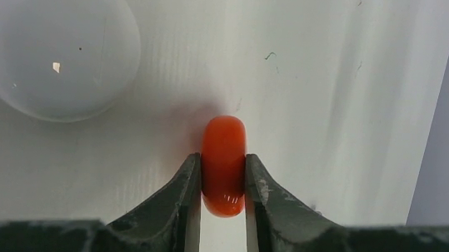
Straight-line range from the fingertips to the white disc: 3 in.
